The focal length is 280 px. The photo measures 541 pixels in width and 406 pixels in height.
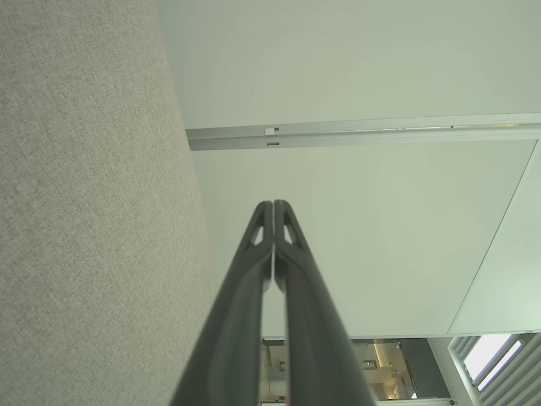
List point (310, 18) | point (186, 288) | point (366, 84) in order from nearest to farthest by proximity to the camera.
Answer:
point (186, 288)
point (310, 18)
point (366, 84)

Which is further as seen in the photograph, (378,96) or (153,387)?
(378,96)

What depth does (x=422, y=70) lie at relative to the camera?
2.036 feet

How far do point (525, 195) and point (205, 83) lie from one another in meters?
0.965

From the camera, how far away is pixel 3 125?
135mm

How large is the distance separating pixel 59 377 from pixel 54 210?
0.365 ft

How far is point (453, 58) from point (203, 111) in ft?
1.982

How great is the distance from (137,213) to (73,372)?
13.3 centimetres

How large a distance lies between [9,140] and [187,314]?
308 mm

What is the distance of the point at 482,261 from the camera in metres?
0.938

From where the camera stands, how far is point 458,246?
35.59 inches

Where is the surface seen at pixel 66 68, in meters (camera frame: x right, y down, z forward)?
(-0.139, -0.092, 0.175)

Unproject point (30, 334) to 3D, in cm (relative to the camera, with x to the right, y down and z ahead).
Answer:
(-14.1, 7.8, 15.4)

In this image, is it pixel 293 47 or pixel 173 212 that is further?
pixel 293 47

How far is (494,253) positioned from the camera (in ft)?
3.008

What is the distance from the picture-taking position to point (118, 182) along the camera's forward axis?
23.1 centimetres

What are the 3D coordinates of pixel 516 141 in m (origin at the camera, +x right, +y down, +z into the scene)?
(0.643, -0.160, 0.699)

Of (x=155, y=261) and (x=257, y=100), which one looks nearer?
(x=155, y=261)

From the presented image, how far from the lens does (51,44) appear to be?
0.162 meters

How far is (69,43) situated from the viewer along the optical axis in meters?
0.177

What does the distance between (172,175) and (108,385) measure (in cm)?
22.3

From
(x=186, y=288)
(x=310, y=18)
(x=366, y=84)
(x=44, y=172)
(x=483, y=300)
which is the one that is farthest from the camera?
(x=483, y=300)

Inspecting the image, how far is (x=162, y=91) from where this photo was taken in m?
0.317
